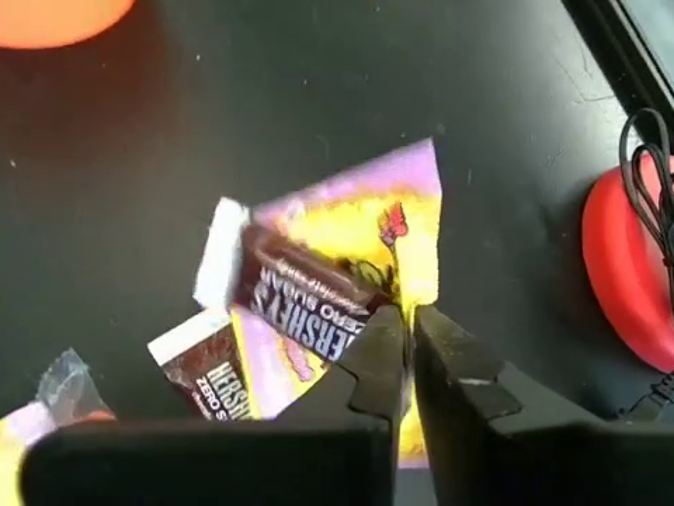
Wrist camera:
What is the distance between point (624,239) and point (492,217), measured point to point (inches)?
Answer:
3.3 in
Distance from camera: which is greater, point (364,75) or point (143,283)?
Answer:
Point (364,75)
Distance from camera: which is greater, point (575,276) or point (134,73)?
Answer:
Point (575,276)
Point (492,217) is how far from the camera (inches)?
Answer:
10.2 in
I'd like to know the distance between point (134,73) and point (575,276). Give it in inches.
Answer:
10.3 in
ok so point (624,239) and point (134,151), which one is further away from the camera in this shot
Answer:
Point (624,239)
